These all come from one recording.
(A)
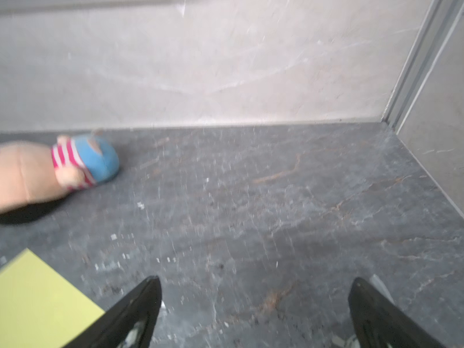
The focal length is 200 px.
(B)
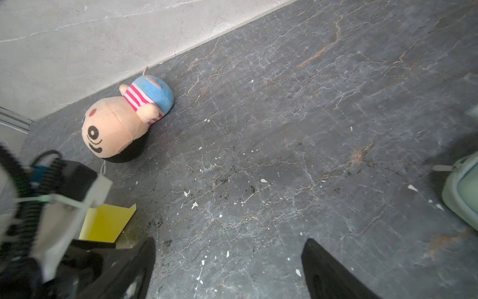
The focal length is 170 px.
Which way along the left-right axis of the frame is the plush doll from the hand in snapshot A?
Left.

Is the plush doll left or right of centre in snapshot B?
Left.

